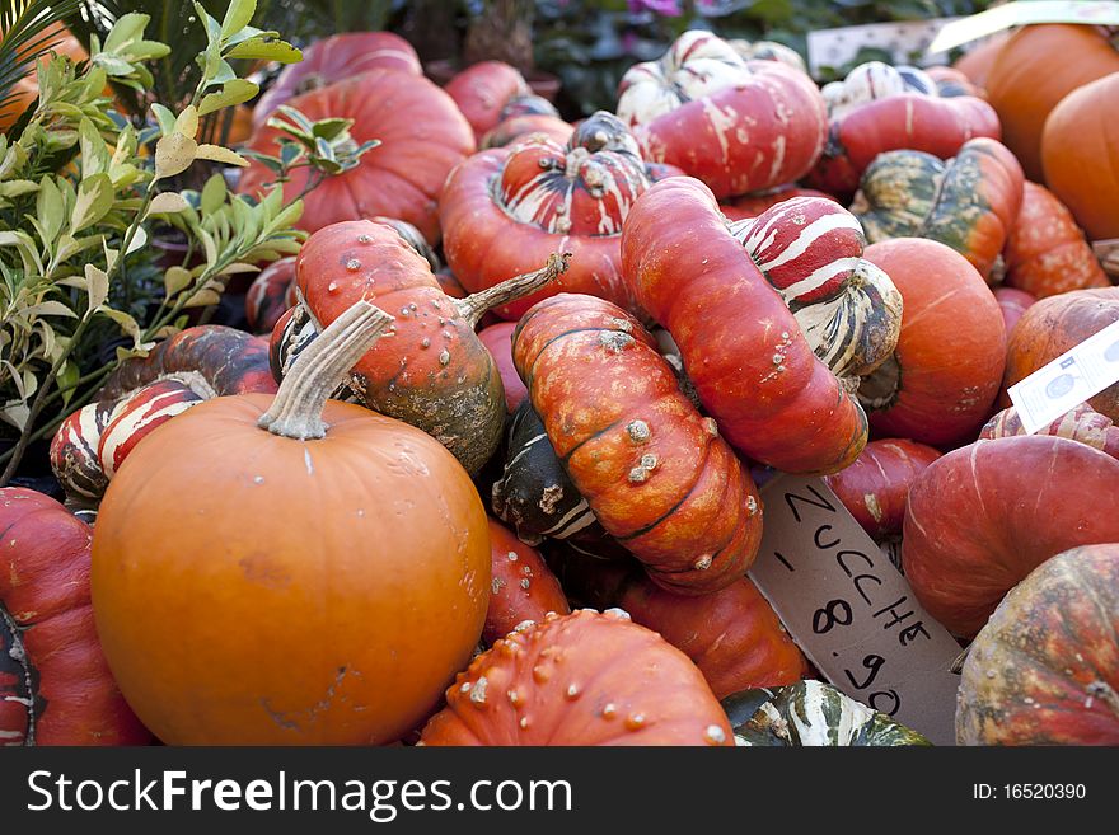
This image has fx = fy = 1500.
What's the range from the camera to the striped gourd at <811, 719>? 83.1 cm
What's the depth of the white paper label at <853, 609> in this frame? 94.3 cm
The large orange pumpkin at <290, 566> and the pumpkin stem at <323, 371>: distance? 10.9 cm
The striped gourd at <811, 719> is how far from the white paper label at <853, 609>? 12.9 cm
Checking: how far is the large orange pumpkin at <290, 566> from my camera right now? 72.6 cm
